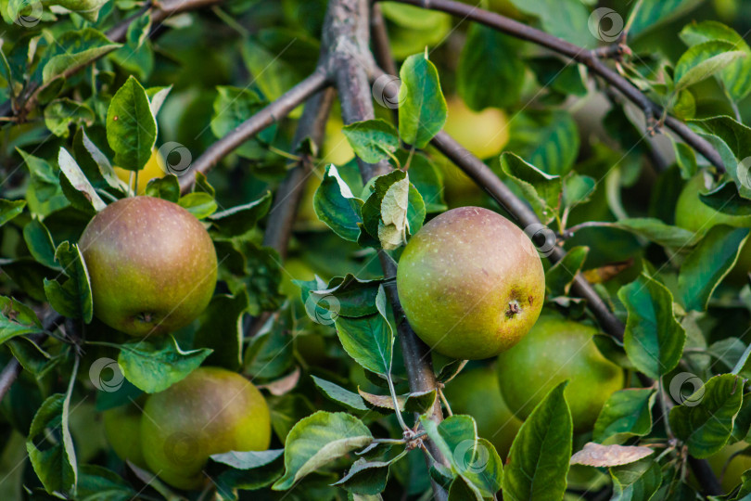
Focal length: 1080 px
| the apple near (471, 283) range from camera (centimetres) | 49 |
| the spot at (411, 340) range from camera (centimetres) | 52 |
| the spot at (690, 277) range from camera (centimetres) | 60 |
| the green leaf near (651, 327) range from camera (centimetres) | 56 |
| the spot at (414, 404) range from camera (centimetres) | 49 |
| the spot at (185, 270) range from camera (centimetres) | 54 |
